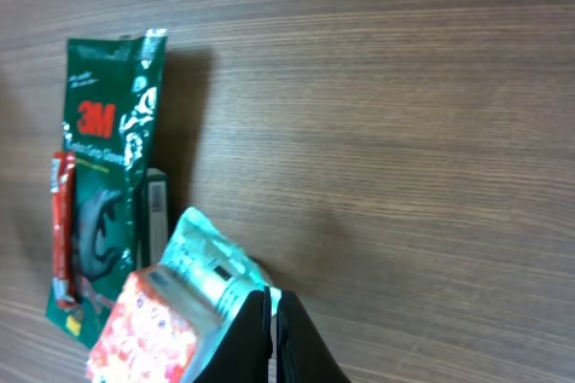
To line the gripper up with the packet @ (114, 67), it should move 14.1 cm to the left and 0.7 cm up.
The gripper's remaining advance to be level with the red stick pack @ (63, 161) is 26.6 cm.
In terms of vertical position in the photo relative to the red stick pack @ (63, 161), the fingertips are further down.
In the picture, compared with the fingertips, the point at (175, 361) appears lower.
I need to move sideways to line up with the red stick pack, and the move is 20.1 cm to the left.
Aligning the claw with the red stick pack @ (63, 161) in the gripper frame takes 20.1 cm to the left and 8.0 cm down.
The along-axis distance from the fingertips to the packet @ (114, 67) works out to 27.4 cm.
